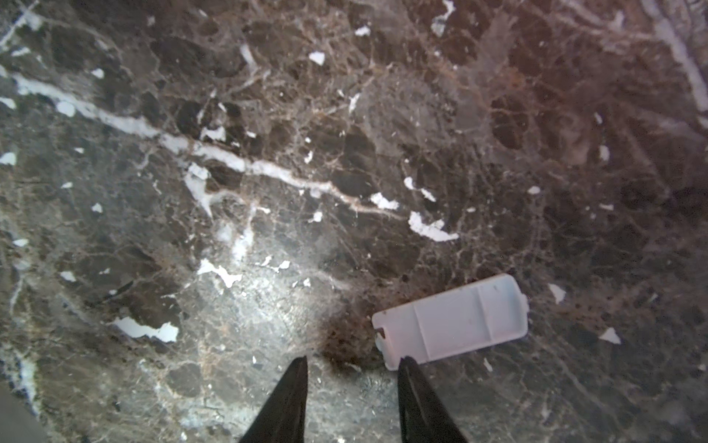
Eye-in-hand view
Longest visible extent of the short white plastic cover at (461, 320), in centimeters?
6.5 cm.
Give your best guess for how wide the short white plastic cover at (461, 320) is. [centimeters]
2.7 cm.
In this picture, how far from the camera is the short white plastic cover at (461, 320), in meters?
0.103 m.
